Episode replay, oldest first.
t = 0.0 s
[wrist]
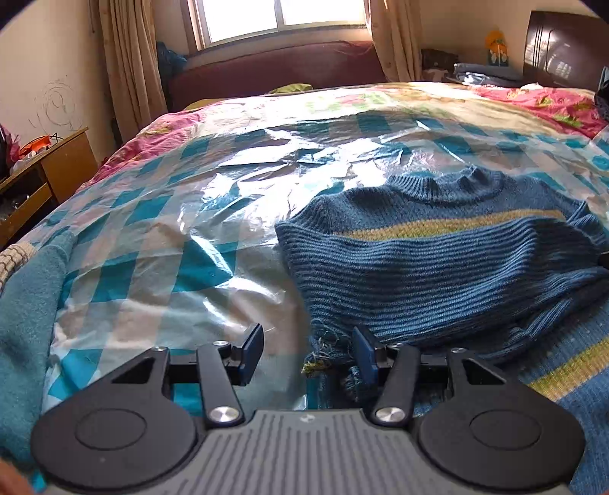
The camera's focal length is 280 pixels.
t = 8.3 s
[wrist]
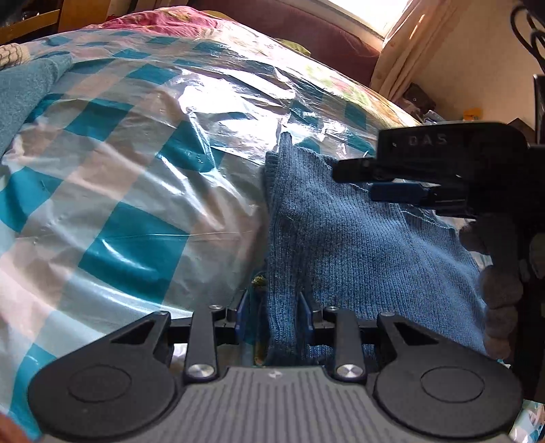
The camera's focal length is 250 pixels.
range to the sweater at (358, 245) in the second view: 20cm.
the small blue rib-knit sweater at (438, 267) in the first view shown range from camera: 18cm.
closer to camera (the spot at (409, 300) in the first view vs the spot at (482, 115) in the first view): The spot at (409, 300) in the first view.
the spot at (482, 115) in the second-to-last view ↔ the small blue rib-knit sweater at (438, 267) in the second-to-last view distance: 67cm.
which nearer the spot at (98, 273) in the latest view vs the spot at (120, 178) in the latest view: The spot at (98, 273) in the latest view.
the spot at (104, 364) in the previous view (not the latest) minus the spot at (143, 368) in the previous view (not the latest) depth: 9cm.
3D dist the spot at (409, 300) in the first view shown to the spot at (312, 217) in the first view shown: 12cm.
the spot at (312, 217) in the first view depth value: 25cm.
